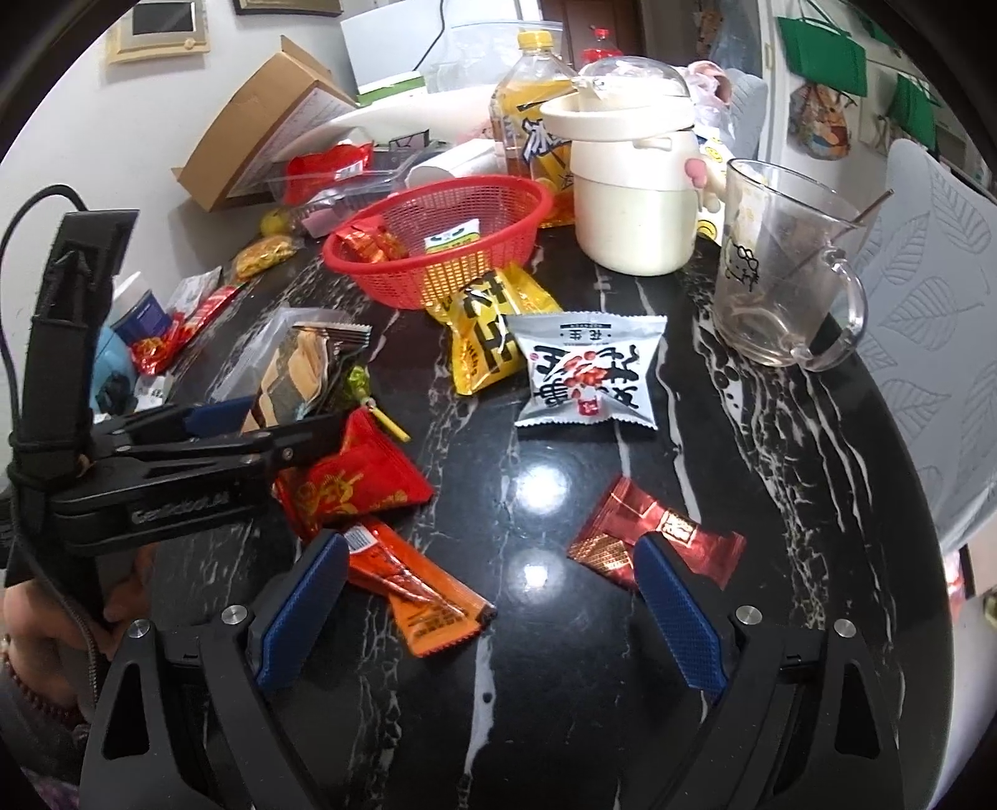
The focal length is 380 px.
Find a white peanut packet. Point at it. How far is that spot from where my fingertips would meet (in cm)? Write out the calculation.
Where the fingertips would meet: pixel (493, 531), depth ~ 12.9 cm
White peanut packet: pixel (586, 373), depth ~ 16.9 cm
Ahead = object depth - fingertip depth = 16.9 - 12.9 = 4.0 cm
Right of the fingertips ~ 4.2 cm
Down from the fingertips ~ -6.0 cm
Distance = sqrt(ahead**2 + right**2 + down**2) = sqrt(4.0**2 + 4.2**2 + (-6.0)**2) = 8.3 cm
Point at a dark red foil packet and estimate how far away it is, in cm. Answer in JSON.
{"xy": [629, 510], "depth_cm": 14.6}
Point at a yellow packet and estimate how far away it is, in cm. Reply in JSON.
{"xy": [486, 324], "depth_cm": 20.3}
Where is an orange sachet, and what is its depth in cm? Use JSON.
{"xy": [417, 591], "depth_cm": 13.5}
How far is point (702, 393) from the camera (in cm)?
18.8
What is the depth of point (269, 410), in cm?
18.7
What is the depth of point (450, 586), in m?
0.14
